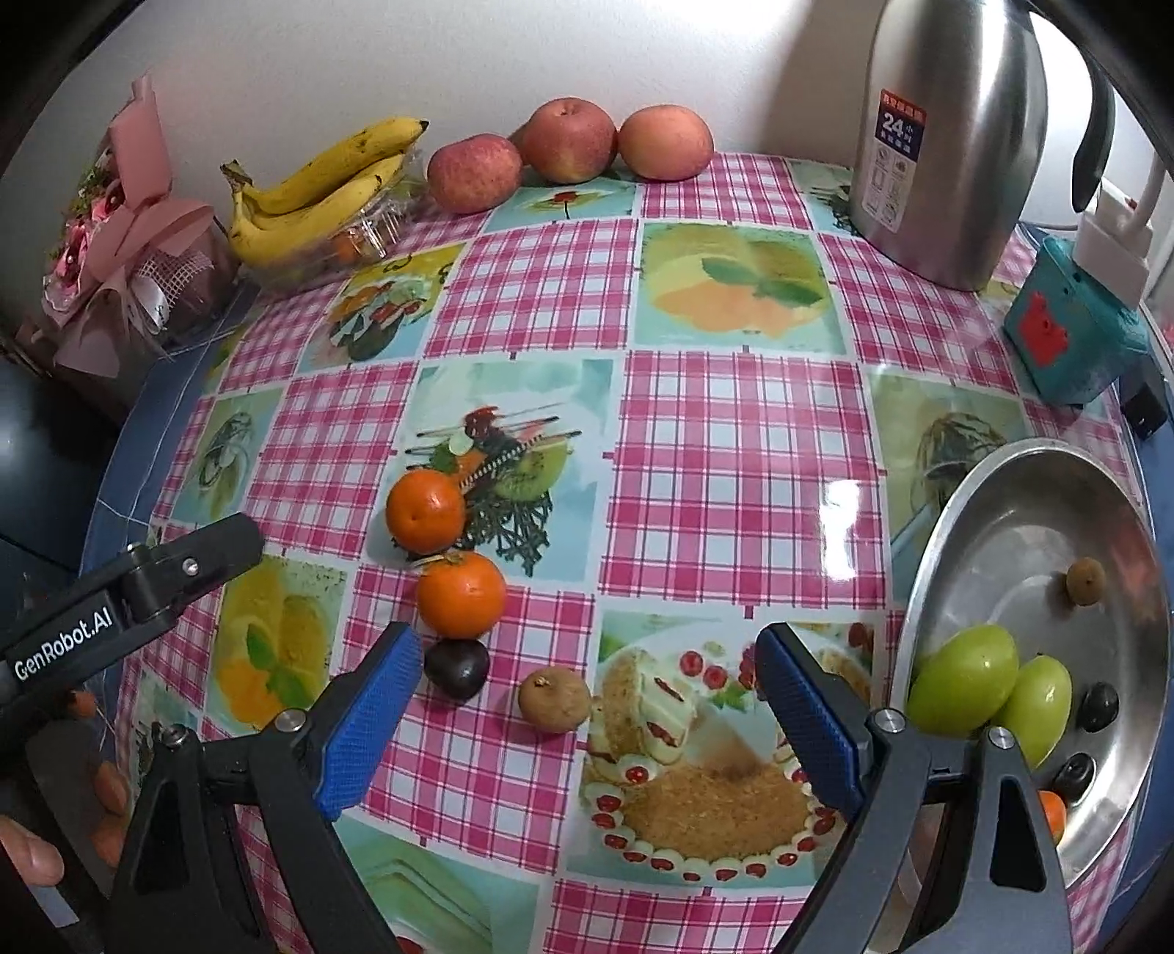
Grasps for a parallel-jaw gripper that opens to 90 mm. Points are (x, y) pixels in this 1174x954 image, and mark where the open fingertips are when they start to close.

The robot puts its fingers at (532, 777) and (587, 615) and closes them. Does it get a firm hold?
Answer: Yes

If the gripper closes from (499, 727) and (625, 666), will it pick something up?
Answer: Yes

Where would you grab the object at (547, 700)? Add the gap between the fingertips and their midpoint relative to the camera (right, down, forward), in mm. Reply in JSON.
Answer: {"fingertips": [[546, 641], [575, 757]], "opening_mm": 47, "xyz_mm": [-9, 74, 160]}

